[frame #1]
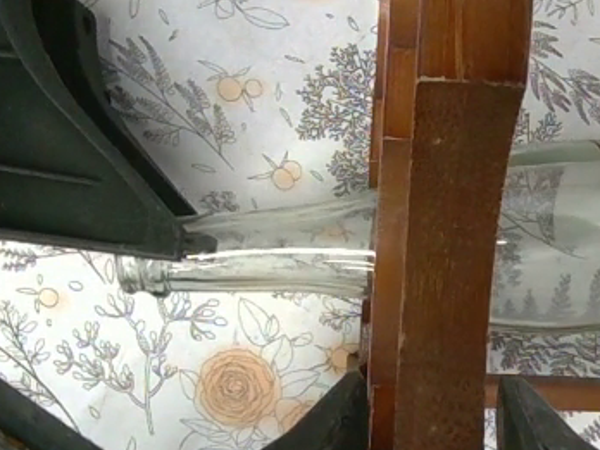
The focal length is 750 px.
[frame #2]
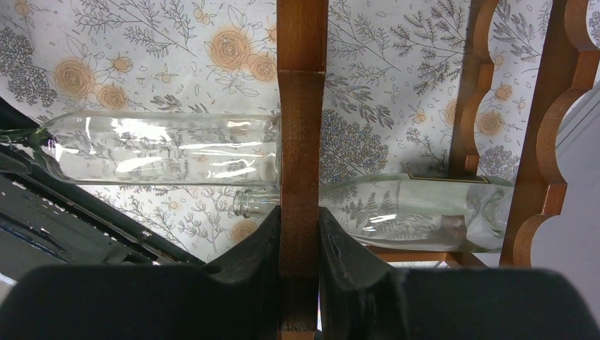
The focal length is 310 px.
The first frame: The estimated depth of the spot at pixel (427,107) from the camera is 10.8 cm.
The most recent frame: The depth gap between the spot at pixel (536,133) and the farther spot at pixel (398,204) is 11.1 cm.
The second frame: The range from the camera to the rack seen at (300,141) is 11.8 cm.
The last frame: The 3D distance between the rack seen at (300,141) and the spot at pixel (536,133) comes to 20.7 cm.
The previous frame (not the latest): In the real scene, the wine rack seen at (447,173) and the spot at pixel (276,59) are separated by 26.3 cm, point to point.
